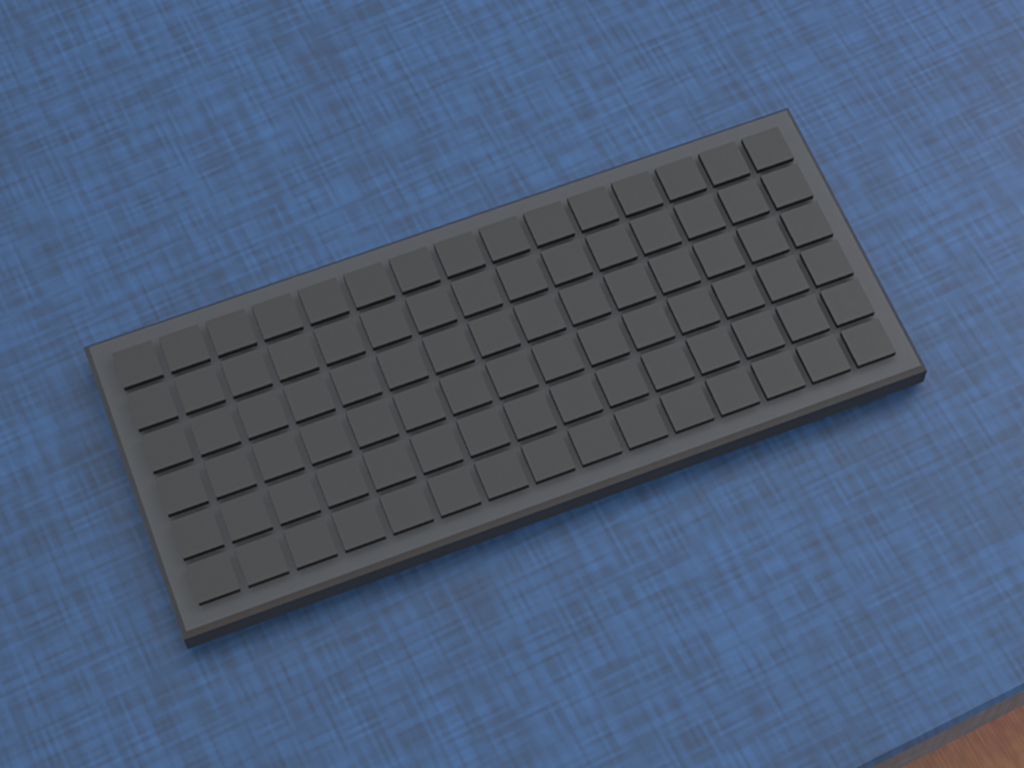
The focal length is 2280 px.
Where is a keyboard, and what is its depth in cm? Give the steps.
Pixel: (495, 373)
Opposite edges: (135, 498), (855, 236)
Apparent size = √((855 - 135)² + (498 - 236)²) = 766 px
Physical size ≈ 30.0 cm
Depth = focal length × physical size / apparent size = 2280 × 30.0 / 766 = 89.3 cm
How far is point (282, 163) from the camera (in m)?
0.94
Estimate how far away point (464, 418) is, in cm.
86.8
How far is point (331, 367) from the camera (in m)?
0.88
